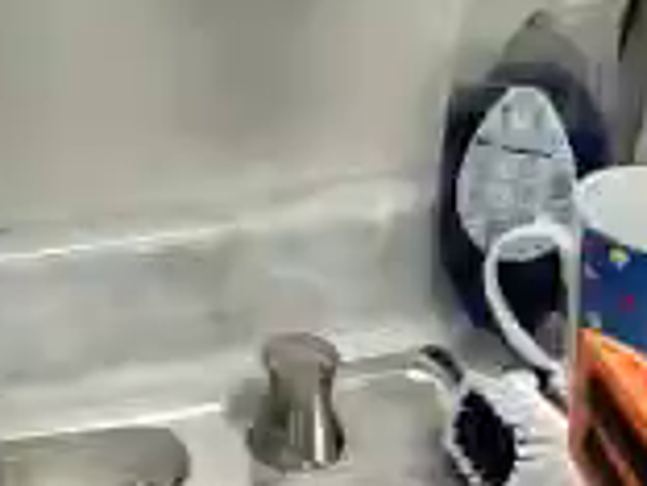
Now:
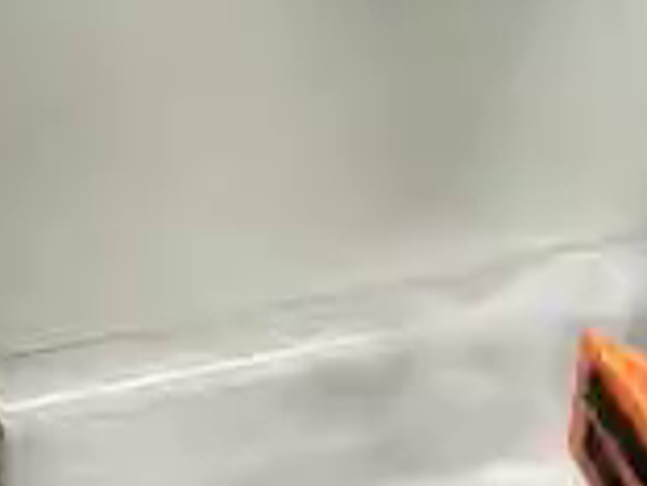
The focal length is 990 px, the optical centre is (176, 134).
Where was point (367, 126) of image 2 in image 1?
[203, 76]
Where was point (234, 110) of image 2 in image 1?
[113, 58]
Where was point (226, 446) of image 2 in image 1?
[106, 303]
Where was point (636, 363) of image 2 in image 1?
moved
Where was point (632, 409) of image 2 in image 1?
on the gripper
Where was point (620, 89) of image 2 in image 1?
[376, 59]
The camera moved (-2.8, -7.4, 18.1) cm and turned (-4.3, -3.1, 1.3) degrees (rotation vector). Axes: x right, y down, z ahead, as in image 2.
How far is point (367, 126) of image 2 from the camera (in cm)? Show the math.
In image 1: (203, 76)
Lens distortion: small
With the camera's turn undone = (203, 76) rotated by (4.3, 3.1, -1.3) degrees = (255, -1)
Shift in y = -1 - 126 = -127 px
Pixels from centre = -1 - 134 = -135 px
Depth = (focal length * move down - pixels from centre * move ahead) / shift = (990 * (-7.4) - (-135) * 18.1) / (-127) = (-7326 - (-2443.5)) / (-127) = -4882.5 / (-127) = 38.4 cm
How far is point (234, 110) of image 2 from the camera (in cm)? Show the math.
In image 1: (113, 58)
Lens distortion: small
With the camera's turn undone = (113, 58) rotated by (4.3, 3.1, -1.3) degrees = (164, -16)
Shift in y = -16 - 110 = -126 px
Pixels from centre = -16 - 134 = -150 px
Depth = (focal length * move down - pixels from centre * move ahead) / shift = (990 * (-7.4) - (-150) * 18.1) / (-126) = (-7326 - (-2715)) / (-126) = -4611 / (-126) = 36.6 cm
